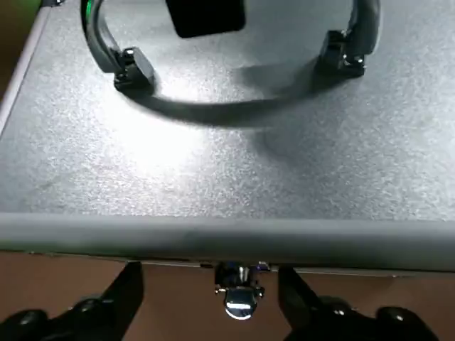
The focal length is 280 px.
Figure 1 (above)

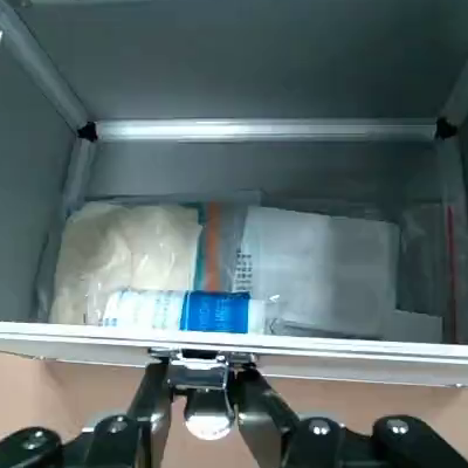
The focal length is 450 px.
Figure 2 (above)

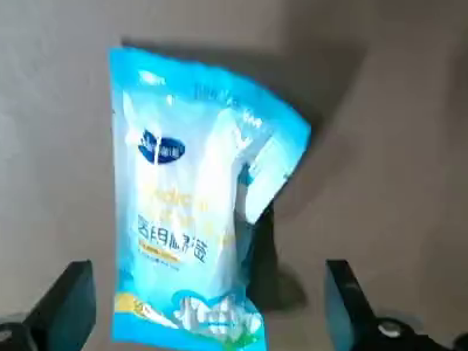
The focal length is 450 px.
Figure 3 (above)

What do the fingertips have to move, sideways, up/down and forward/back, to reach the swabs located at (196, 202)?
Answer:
left by 1.1 cm, up by 0.6 cm and forward by 5.5 cm
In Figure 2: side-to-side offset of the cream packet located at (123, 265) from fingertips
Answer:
left by 5.6 cm
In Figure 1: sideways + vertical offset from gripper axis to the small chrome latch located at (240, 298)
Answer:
right by 1.5 cm and down by 0.9 cm
